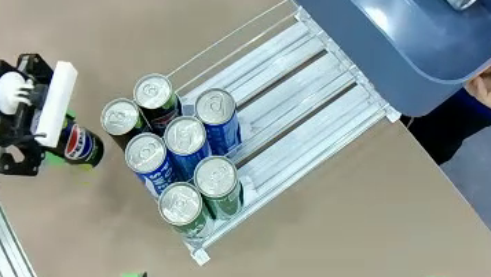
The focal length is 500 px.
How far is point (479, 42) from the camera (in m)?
0.568
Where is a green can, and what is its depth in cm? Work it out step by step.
Location: (216, 179)
Endpoints: (203, 196), (237, 177)
Span in the image = sqrt((237 - 203)**2 + (196 - 177)**2) = 39 px
Physical span ~ 4.5 cm
Depth = focal length * physical span / span in the image = 500 * 4.5 / 39 = 57.7 cm
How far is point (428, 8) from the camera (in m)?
0.589
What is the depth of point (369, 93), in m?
0.766
